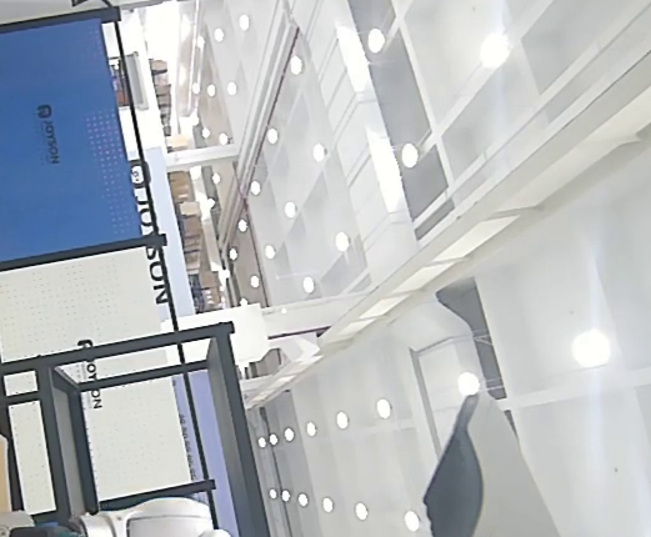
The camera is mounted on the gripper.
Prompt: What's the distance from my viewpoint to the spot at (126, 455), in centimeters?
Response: 309.4 cm

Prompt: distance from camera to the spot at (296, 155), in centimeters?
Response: 553.1 cm

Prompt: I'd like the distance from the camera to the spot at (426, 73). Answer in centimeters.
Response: 513.3 cm

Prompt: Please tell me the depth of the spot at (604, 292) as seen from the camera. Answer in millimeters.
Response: 4784 mm

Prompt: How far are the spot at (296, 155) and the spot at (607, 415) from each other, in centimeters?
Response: 315.8 cm

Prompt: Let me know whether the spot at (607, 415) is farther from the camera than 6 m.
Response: no

